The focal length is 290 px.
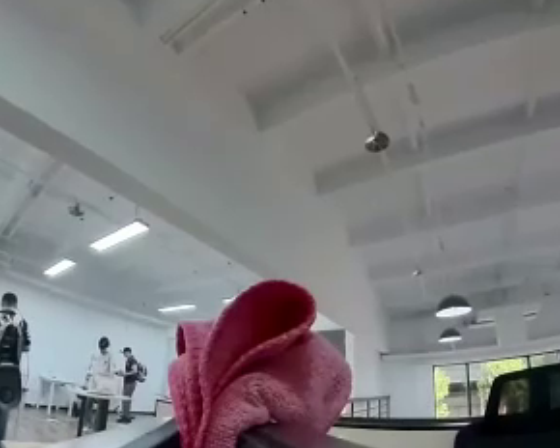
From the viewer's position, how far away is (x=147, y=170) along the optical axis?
62.72 inches

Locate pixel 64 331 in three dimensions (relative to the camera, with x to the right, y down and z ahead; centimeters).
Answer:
(-427.8, 205.8, 455.1)

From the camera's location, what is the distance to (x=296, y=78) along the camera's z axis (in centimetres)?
268.1

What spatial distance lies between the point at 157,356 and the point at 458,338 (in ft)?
20.345

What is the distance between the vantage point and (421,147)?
3.409 metres

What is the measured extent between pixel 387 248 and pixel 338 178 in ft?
5.531

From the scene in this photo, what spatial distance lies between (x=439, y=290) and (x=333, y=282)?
3.060m

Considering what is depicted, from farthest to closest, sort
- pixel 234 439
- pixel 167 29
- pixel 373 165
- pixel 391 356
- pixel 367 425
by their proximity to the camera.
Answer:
pixel 391 356 > pixel 373 165 > pixel 167 29 > pixel 367 425 > pixel 234 439

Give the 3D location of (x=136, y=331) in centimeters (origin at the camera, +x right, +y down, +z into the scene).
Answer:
(-303.5, 225.4, 541.8)

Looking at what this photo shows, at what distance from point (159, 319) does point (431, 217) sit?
557.2cm

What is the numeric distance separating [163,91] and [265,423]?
7.195ft

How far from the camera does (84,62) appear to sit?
1352 mm

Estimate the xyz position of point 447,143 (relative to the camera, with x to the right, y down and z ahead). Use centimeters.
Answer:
(191.4, -94.4, 329.4)

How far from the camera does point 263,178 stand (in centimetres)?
282.5

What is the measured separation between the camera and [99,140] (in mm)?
1342

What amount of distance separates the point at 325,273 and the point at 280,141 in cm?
169.7

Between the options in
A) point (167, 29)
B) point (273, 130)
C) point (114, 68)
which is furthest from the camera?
point (273, 130)

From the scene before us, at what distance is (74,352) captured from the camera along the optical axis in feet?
14.848

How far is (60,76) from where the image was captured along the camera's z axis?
47.51 inches

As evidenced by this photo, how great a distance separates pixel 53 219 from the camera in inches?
146.19

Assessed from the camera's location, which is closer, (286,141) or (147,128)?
(147,128)

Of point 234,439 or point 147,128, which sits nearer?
point 234,439

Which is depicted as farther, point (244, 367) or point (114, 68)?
point (114, 68)
